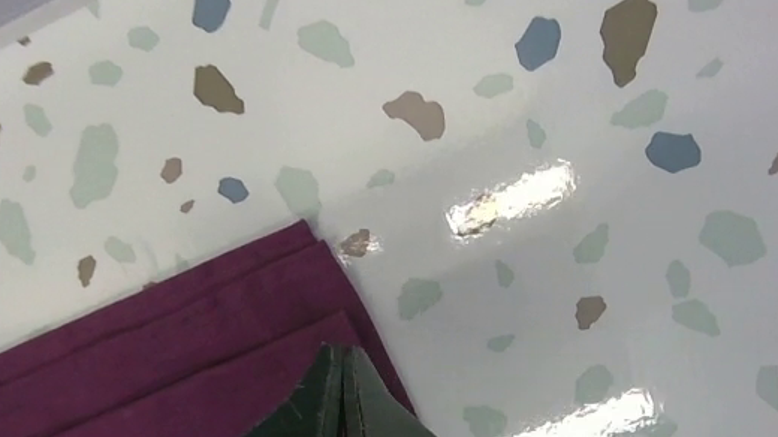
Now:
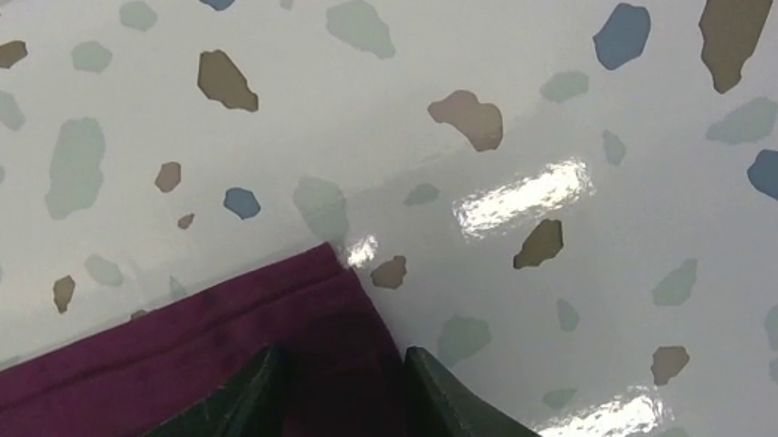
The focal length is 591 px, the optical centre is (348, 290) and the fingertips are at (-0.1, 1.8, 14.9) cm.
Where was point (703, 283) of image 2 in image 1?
[614, 243]
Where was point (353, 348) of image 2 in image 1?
[327, 307]
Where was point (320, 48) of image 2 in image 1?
[293, 60]
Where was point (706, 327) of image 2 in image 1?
[619, 280]
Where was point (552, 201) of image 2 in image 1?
[488, 179]
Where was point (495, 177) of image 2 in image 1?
[441, 161]
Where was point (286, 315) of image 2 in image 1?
[270, 281]
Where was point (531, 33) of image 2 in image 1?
[465, 43]
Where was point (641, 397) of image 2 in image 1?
[568, 340]
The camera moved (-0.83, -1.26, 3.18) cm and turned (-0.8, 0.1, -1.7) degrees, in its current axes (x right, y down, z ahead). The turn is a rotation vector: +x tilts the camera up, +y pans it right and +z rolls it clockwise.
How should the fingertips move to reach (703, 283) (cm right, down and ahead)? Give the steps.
In image 1: (614, 243)
Lens distortion: small
Corrected for the turn = (614, 243) rotated by (0.8, -0.1, 1.7) degrees = (614, 243)
Parallax in x = 614 - 703 = -89 px
Pixels from centre = 614 - 348 = 266 px
Depth = (focal length · move right - pixels from centre · move ahead) / parallax = (591 · (-0.83) - 266 · 3.18) / (-89) = (-490.53 - 845.88) / (-89) = -1336.41 / (-89) = 15.0 cm
Right of the camera = (x - centre x) · depth / focal length = (703 - 348) · 15.0 / 591 = 9.0 cm
Down from the camera = (y - centre y) · depth / focal length = (283 - 290) · 15.0 / 591 = -0.2 cm
From the fingertips = (right, down, depth) - fingertips = (9.0, -0.2, 15.0) - (-0.1, 1.8, 14.9) = (9.1, -2.0, 0.1) cm
Would closing now pinch that exact spot? no
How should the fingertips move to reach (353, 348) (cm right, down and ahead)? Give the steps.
In image 1: (327, 307)
Lens distortion: small
Corrected for the turn = (327, 307) rotated by (0.8, -0.1, 1.7) degrees = (326, 298)
Parallax in y = 298 - 348 = -50 px
Pixels from centre = 298 - 290 = 8 px
Depth = (focal length · move down - pixels from centre · move ahead) / parallax = (591 · (-1.26) - 8 · 3.18) / (-50) = (-744.66 - 25.44) / (-50) = -770.1 / (-50) = 15.4 cm
Right of the camera = (x - centre x) · depth / focal length = (353 - 348) · 15.4 / 591 = 0.1 cm
Down from the camera = (y - centre y) · depth / focal length = (348 - 290) · 15.4 / 591 = 1.5 cm
From the fingertips = (right, down, depth) - fingertips = (0.1, 1.5, 15.4) - (-0.1, 1.8, 14.9) = (0.2, -0.3, 0.5) cm
Would closing now pinch that exact spot? maybe
